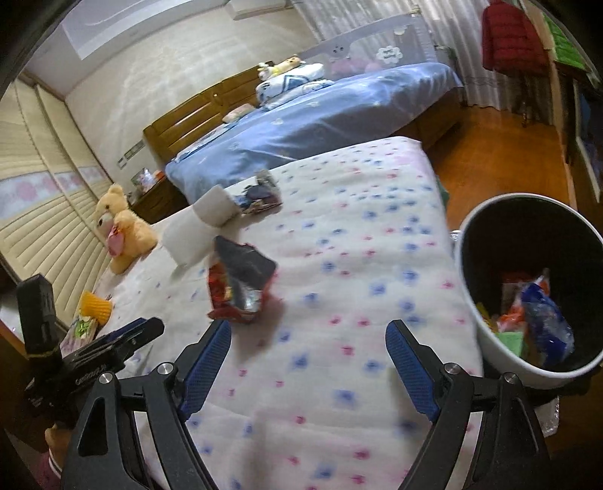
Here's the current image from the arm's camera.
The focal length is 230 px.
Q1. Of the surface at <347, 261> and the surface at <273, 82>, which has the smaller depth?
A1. surface at <347, 261>

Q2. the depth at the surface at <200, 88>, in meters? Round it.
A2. 1.7

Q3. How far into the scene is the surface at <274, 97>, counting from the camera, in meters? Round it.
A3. 1.4

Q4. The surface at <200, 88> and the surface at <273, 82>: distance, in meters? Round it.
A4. 1.0

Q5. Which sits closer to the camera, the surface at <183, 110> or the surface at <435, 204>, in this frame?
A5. surface at <435, 204>

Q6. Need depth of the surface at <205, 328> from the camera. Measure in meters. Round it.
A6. 0.2

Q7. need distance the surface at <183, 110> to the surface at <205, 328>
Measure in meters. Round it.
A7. 2.3

